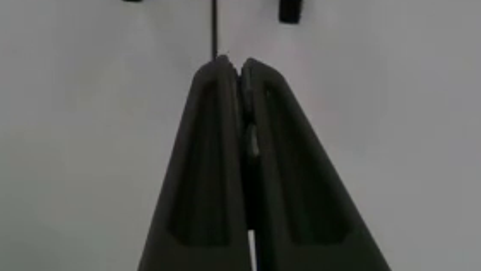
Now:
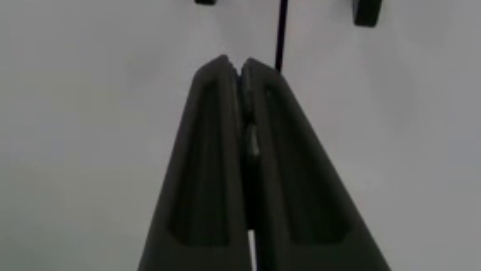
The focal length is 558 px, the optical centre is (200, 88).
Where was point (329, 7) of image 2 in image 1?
[256, 5]
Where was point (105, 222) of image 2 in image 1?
[61, 219]
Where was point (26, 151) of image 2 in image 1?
out of view
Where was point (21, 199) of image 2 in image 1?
out of view
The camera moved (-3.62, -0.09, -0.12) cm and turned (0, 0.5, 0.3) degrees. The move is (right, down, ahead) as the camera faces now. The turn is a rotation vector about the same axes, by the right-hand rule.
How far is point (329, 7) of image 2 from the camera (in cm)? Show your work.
Match in image 1: (256, 5)
Lens distortion: small
With the camera's turn undone = (256, 5) rotated by (0, -0.5, -0.3) degrees = (251, 5)
Shift in x = 251 - 329 = -78 px
Pixels from centre = 251 - 200 = 51 px
Depth = (focal length * move right - pixels from centre * move ahead) / shift = (558 * (-3.62) - 51 * (-0.12)) / (-78) = (-2019.96 - (-6.12)) / (-78) = -2013.84 / (-78) = 25.8 cm
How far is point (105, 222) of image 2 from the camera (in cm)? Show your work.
Match in image 1: (61, 219)
Lens distortion: small
With the camera's turn undone = (61, 219) rotated by (0, -0.5, -0.3) degrees = (57, 220)
Shift in x = 57 - 105 = -48 px
Pixels from centre = 57 - 200 = -143 px
Depth = (focal length * move right - pixels from centre * move ahead) / shift = (558 * (-3.62) - (-143) * (-0.12)) / (-48) = (-2019.96 - 17.16) / (-48) = -2037.12 / (-48) = 42.4 cm
